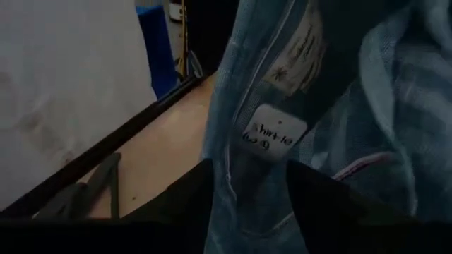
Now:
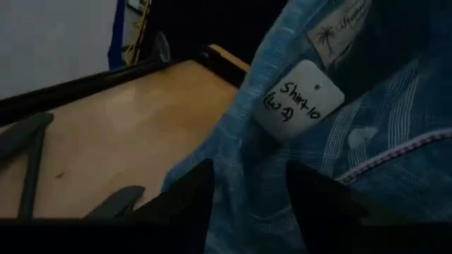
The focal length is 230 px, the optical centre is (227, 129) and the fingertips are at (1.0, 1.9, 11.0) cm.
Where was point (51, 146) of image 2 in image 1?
[126, 176]
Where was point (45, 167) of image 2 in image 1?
[123, 194]
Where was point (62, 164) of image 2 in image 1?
[136, 188]
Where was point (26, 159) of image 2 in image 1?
[110, 190]
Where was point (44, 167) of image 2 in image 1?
[123, 194]
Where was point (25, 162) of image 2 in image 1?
[110, 193]
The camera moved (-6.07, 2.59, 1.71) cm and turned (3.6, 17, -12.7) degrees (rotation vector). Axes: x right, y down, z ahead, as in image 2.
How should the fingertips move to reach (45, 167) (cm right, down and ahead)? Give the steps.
In image 1: (123, 194)
Lens distortion: small
Corrected for the turn = (123, 194) rotated by (-3.6, -17, 12.7) degrees = (4, 187)
Shift in x = 4 - 45 = -41 px
Pixels from centre = 4 - 227 = -223 px
Depth = (focal length * move right - pixels from centre * move ahead) / shift = (230 * (-6.07) - (-223) * 1.71) / (-41) = (-1396.1 - (-381.33)) / (-41) = -1014.77 / (-41) = 24.8 cm
Right of the camera ≈ -20.0 cm
Down from the camera ≈ 4.2 cm
From the fingertips = (right, down, depth) - fingertips = (-20.0, 4.2, 24.8) - (1.0, 1.9, 11.0) = (-21.0, 2.3, 13.8) cm
Is that point where the fingertips would close? no
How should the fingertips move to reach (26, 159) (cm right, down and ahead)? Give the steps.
In image 1: (110, 190)
Lens distortion: small
Corrected for the turn = (110, 190) rotated by (-3.6, -17, 12.7) degrees = (-15, 179)
Shift in x = -15 - 26 = -41 px
Pixels from centre = -15 - 227 = -242 px
Depth = (focal length * move right - pixels from centre * move ahead) / shift = (230 * (-6.07) - (-242) * 1.71) / (-41) = (-1396.1 - (-413.82)) / (-41) = -982.28 / (-41) = 24.0 cm
Right of the camera ≈ -21.4 cm
Down from the camera ≈ 3.1 cm
From the fingertips = (right, down, depth) - fingertips = (-21.4, 3.1, 24.0) - (1.0, 1.9, 11.0) = (-22.4, 1.2, 13.0) cm
Is that point where the fingertips would close? no
